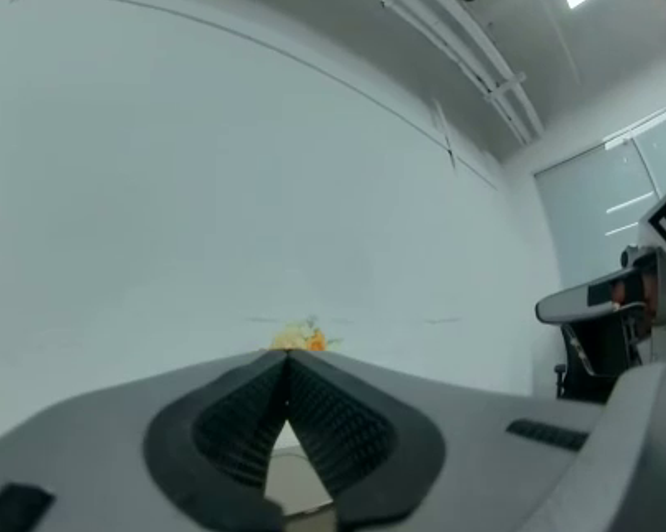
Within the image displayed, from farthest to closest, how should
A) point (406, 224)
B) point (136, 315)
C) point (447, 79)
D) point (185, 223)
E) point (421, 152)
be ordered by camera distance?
point (447, 79), point (421, 152), point (406, 224), point (185, 223), point (136, 315)

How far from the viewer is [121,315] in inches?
16.24

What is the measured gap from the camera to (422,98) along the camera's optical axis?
1.514 metres

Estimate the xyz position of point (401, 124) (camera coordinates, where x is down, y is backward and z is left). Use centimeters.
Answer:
(-74.2, -120.6, -39.1)

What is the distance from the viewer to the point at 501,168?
2297 millimetres

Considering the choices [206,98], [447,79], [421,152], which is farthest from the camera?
[447,79]

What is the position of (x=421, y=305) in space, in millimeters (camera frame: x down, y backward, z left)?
(163, -1022, -359)

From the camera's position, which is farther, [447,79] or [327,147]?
[447,79]

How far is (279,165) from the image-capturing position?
27.93 inches

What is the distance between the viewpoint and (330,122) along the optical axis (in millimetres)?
881

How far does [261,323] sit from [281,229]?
0.867 ft

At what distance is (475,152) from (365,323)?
6.092 feet

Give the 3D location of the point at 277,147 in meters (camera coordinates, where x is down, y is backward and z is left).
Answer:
(-0.377, -0.714, 0.167)

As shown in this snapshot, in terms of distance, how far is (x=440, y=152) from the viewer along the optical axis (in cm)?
142.8

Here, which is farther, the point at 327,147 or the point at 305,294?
the point at 327,147

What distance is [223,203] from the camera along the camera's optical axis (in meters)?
0.587

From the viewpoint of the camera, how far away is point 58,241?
0.334 m

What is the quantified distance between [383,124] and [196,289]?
3.620 ft

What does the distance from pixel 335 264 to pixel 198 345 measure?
45.5 centimetres

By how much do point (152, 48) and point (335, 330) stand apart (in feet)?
3.553

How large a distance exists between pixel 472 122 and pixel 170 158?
262.2cm

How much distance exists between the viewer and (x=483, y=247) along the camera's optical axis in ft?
5.063

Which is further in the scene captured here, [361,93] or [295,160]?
[361,93]
